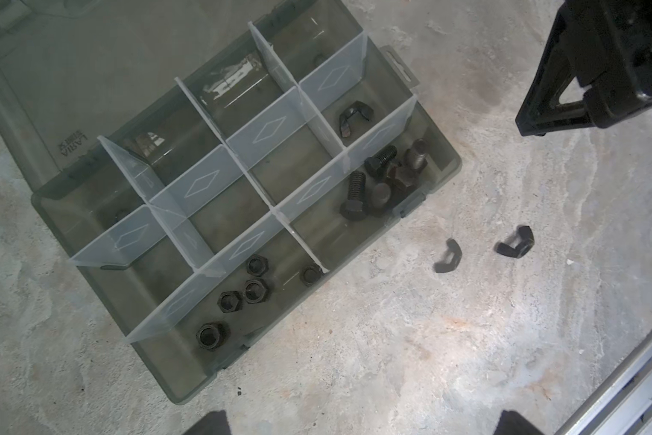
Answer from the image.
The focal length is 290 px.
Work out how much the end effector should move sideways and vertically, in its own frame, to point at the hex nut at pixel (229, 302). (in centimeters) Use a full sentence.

In the gripper's frame, pointing the fingers straight at the hex nut at pixel (229, 302) calls for a shift of 12.6 centimeters to the left and 6.8 centimeters down.

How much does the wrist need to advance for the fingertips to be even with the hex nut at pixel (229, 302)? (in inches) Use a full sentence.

Counting only the direction the gripper points, the hex nut at pixel (229, 302) is ahead of the jaw tips by 6.2 inches.

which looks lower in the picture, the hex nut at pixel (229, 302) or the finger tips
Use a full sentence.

The finger tips are lower in the picture.

